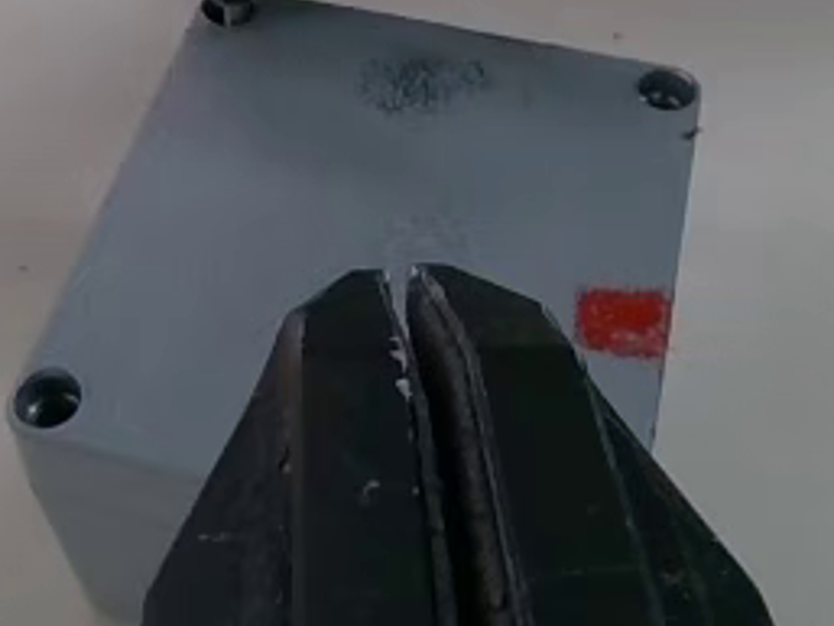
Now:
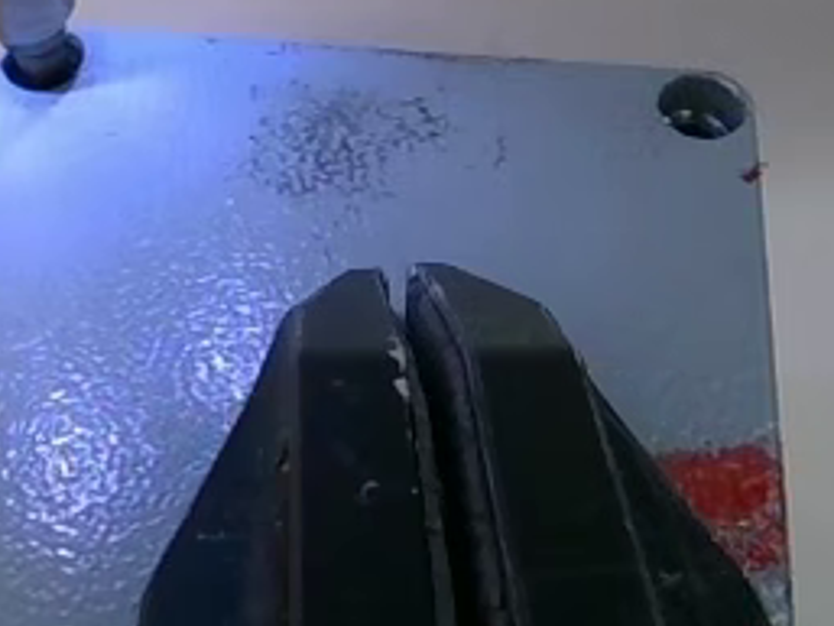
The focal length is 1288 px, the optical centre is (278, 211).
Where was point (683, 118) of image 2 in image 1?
[654, 97]
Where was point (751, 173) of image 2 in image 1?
[690, 134]
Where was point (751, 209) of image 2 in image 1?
[685, 160]
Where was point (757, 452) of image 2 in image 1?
[658, 294]
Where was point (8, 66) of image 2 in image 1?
[207, 7]
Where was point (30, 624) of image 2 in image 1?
[190, 321]
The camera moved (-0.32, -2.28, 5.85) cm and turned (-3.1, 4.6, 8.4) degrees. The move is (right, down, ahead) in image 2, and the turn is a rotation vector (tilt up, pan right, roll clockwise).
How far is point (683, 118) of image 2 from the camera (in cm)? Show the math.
In image 1: (654, 97)
Lens distortion: small
Without the rotation = (654, 97) rotated by (3.1, -4.6, -8.4) degrees = (521, -16)
Disparity in x = 521 − 683 = -162 px
Pixels from centre = 521 − 278 = 243 px
Depth = (focal length × move right − pixels from centre × move ahead) / disparity = (1288 × (-0.32) − 243 × 5.85) / (-162) = (-412.16 − 1421.55) / (-162) = -1833.71 / (-162) = 11.3 cm
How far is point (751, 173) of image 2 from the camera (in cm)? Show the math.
In image 1: (690, 134)
Lens distortion: small
Without the rotation = (690, 134) rotated by (3.1, -4.6, -8.4) degrees = (561, 15)
Disparity in x = 561 − 751 = -190 px
Pixels from centre = 561 − 278 = 283 px
Depth = (focal length × move right − pixels from centre × move ahead) / disparity = (1288 × (-0.32) − 283 × 5.85) / (-190) = (-412.16 − 1655.55) / (-190) = -2067.71 / (-190) = 10.9 cm
